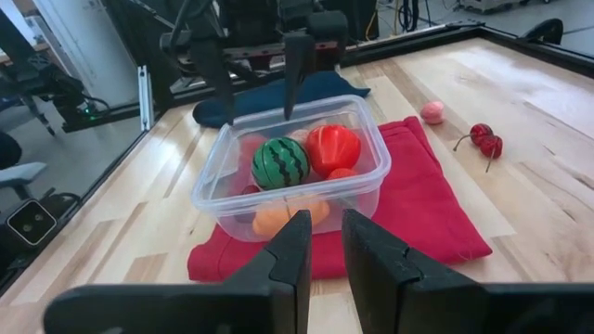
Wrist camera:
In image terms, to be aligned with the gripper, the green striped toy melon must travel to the right.
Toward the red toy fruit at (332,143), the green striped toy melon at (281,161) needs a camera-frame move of 2.1 inches to the right, 0.8 inches up and 0.6 inches forward.
